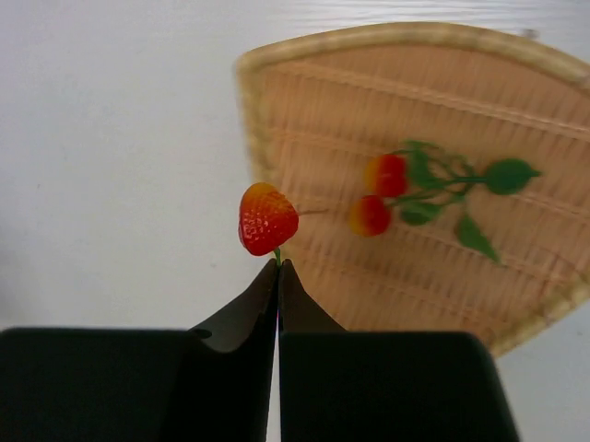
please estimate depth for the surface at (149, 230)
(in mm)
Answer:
304
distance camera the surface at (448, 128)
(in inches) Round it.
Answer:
8
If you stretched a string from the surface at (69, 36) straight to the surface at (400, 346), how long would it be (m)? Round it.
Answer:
0.33
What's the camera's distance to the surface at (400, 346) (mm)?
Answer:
33
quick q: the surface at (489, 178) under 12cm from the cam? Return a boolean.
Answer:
False
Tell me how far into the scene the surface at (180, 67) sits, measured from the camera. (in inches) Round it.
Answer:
10
